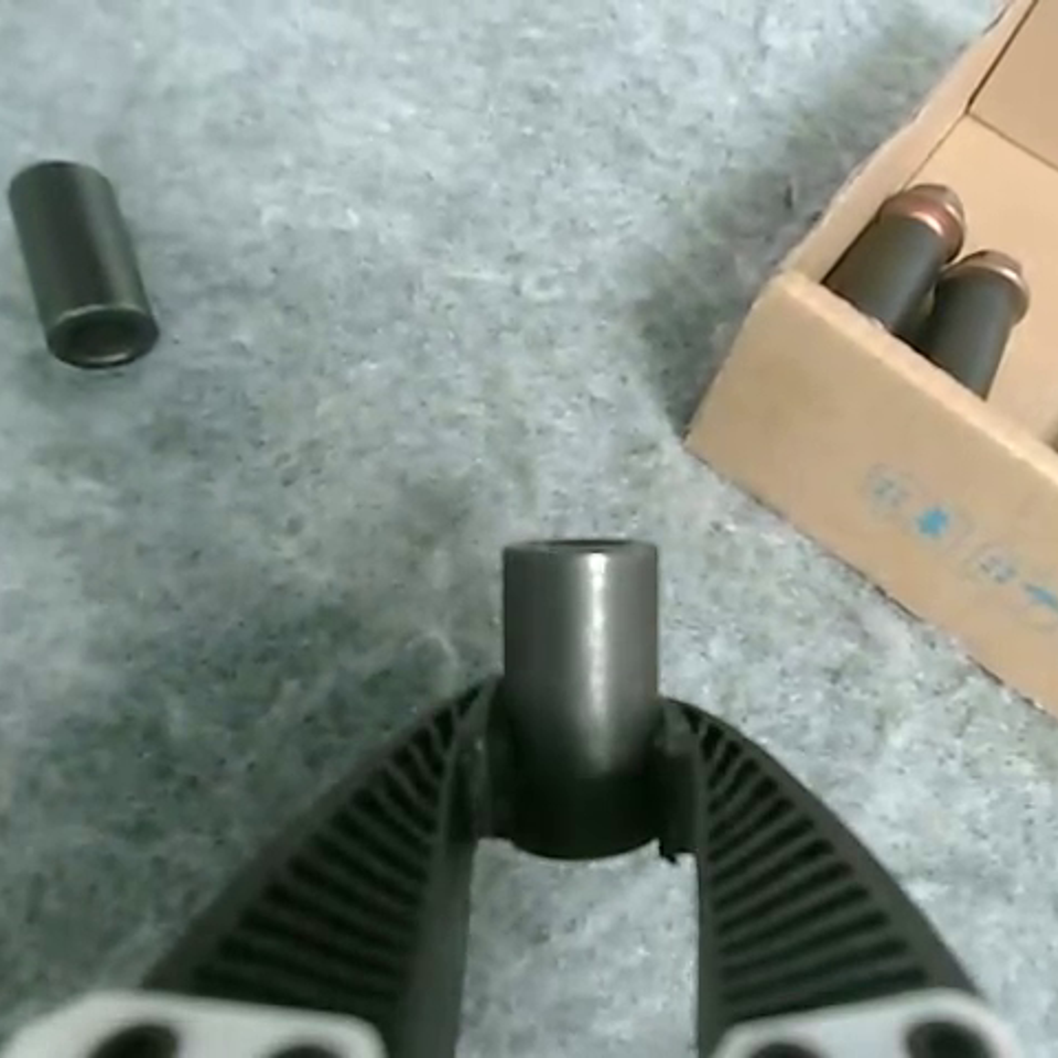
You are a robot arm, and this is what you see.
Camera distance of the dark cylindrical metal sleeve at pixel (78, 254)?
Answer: That's 17.1 cm.
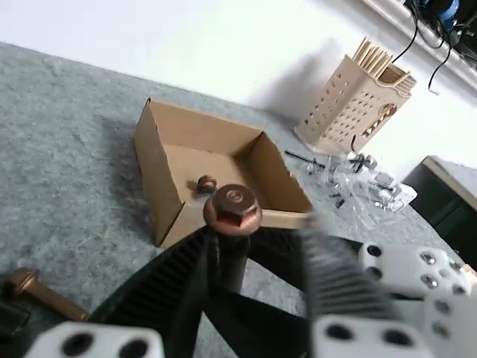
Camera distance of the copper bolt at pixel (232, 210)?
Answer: That's 11.4 cm.
